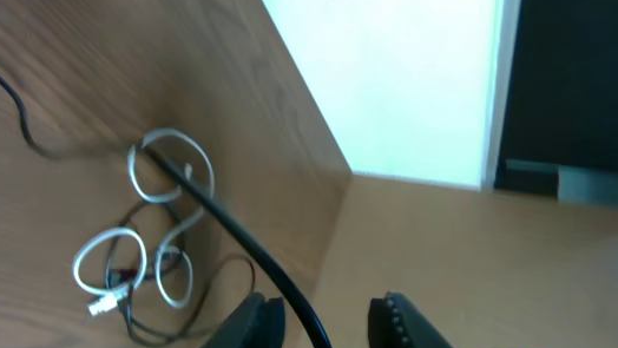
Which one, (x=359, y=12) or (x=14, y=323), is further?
(x=359, y=12)

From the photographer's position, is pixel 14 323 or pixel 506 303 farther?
pixel 506 303

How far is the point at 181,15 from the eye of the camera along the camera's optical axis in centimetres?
48.2

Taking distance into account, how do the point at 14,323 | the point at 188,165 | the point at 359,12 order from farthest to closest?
the point at 359,12 > the point at 188,165 > the point at 14,323

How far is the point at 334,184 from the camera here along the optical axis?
1010 millimetres

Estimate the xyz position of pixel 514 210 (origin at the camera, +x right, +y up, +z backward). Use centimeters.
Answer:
(50.1, -8.9, -90.4)

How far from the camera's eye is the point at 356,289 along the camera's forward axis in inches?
37.52

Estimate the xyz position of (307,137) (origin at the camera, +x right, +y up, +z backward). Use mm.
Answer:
(-3, 79, -832)

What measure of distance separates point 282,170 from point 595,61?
25.03 inches

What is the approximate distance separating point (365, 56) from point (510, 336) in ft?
2.16

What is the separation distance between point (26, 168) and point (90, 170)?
0.06 meters

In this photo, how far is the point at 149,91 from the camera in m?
0.46

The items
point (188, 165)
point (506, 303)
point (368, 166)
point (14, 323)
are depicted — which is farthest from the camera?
point (368, 166)

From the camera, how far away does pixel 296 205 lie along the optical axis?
0.84 m

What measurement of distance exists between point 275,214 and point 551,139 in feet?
2.01

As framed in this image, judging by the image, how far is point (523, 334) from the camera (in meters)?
0.78

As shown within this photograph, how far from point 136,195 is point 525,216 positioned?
0.84m

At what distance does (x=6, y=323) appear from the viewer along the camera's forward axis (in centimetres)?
35.8

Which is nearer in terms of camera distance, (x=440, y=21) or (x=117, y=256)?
(x=117, y=256)

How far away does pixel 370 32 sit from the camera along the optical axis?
2.020ft

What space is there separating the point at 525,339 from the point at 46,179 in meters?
0.88

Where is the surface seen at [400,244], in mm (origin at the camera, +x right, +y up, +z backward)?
(233, -180, -964)

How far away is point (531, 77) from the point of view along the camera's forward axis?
27.95 inches
